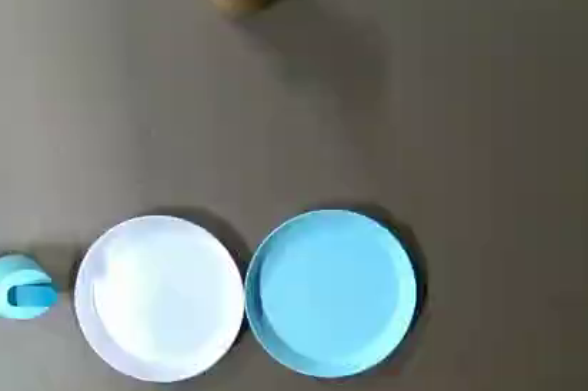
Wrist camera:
[request] is the white plate located at column 159, row 287 over 10 centimetres wide
[reply] Yes
[request] the blue plate located at column 330, row 277 how wide
[reply] Approx. 18.2 centimetres
